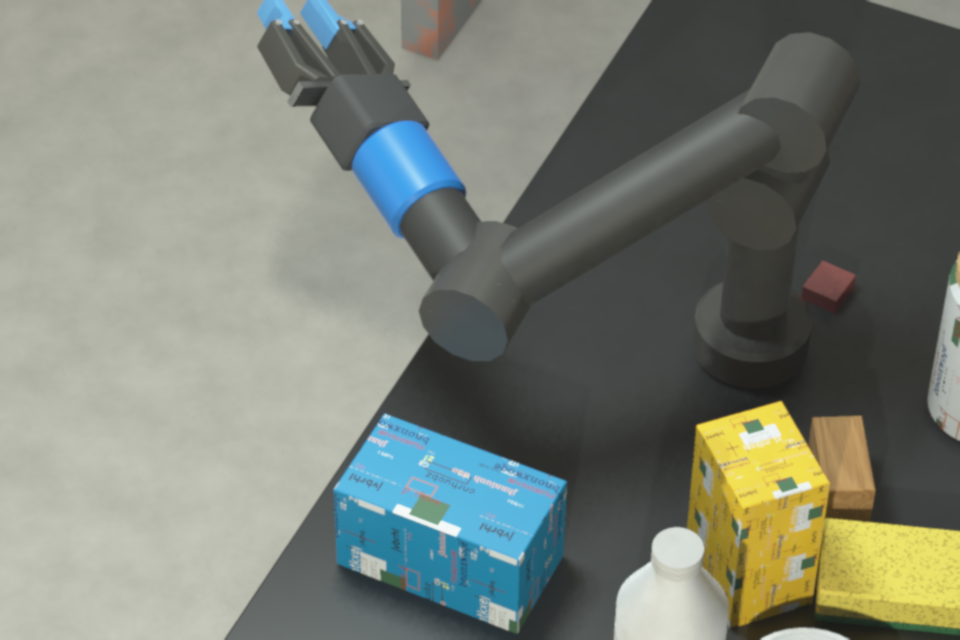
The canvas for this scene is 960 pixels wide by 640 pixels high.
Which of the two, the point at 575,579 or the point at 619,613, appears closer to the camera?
the point at 619,613

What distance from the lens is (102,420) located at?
2.866m

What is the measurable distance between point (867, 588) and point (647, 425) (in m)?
0.213

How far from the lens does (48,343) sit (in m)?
2.936

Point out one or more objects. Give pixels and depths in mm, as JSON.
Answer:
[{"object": "block", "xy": [844, 466], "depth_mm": 1906}]

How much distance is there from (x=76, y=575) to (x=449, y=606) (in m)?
0.935

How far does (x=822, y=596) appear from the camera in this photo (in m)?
1.850

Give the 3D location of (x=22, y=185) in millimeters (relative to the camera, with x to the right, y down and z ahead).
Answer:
(-490, -144, 3091)

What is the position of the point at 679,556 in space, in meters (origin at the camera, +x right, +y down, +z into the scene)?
(0.116, 0.137, 1.670)

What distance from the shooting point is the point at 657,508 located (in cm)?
193.2

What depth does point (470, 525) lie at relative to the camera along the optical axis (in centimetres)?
182.2

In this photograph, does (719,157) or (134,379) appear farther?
(134,379)

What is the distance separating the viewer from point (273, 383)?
9.516ft

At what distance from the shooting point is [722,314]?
1.997m

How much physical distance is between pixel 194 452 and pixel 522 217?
81.1 centimetres

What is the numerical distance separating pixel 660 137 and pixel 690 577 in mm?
580

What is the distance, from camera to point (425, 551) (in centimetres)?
184.3
